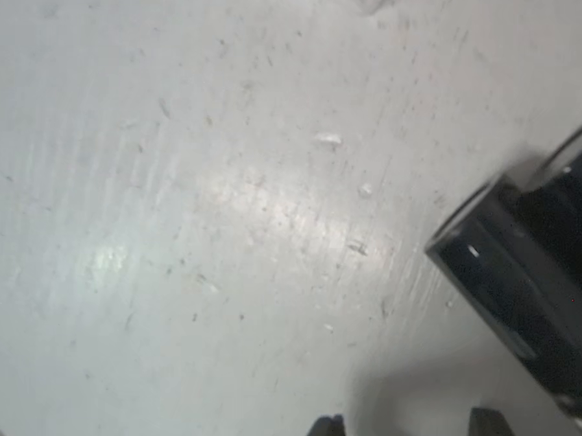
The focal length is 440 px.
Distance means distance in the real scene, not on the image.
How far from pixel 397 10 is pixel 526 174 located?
3.9 cm

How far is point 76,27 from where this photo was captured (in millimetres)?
112

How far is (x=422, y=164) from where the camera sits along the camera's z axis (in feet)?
0.275

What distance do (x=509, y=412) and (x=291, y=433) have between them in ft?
0.169

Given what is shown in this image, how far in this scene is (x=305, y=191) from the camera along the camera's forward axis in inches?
3.78

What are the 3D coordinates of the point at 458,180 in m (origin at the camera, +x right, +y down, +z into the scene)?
(0.034, -0.007, 0.081)

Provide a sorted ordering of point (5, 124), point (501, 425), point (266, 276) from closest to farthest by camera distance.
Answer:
point (501, 425) < point (266, 276) < point (5, 124)

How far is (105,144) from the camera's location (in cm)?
11.6

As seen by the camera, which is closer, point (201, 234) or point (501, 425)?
point (501, 425)

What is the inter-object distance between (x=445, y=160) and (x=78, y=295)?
0.101m

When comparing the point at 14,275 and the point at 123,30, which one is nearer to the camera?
the point at 123,30

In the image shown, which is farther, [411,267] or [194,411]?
[194,411]

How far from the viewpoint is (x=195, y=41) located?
100mm

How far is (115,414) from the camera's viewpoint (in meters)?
0.133

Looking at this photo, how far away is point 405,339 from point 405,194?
1.16 inches

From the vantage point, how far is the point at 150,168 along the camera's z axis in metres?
0.112

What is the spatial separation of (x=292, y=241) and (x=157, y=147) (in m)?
0.039

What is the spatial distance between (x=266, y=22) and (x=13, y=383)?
4.78 inches

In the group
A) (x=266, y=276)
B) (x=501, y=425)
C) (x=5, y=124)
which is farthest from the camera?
(x=5, y=124)

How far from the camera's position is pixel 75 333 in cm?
13.3

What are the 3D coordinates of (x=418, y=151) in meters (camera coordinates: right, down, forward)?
(0.027, -0.013, 0.084)

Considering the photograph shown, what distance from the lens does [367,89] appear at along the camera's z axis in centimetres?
8.6

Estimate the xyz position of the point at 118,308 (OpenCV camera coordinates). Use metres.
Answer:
(-0.042, 0.021, 0.125)
